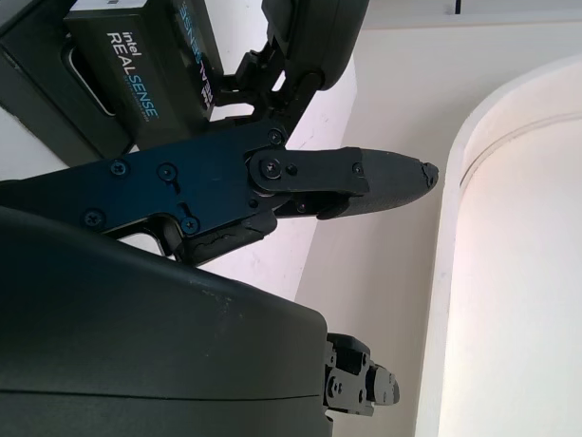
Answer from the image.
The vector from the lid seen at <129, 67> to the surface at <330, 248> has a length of 77 centimeters.
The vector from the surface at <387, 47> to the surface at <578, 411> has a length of 110 centimeters.
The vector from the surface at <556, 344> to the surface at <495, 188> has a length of 39 centimeters.
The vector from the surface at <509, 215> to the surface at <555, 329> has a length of 28 centimeters.
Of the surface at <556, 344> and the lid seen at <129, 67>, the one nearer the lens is the lid seen at <129, 67>.
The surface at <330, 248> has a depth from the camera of 93 centimeters.
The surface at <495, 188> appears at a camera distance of 93 centimeters.
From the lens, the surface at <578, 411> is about 65 centimeters away.
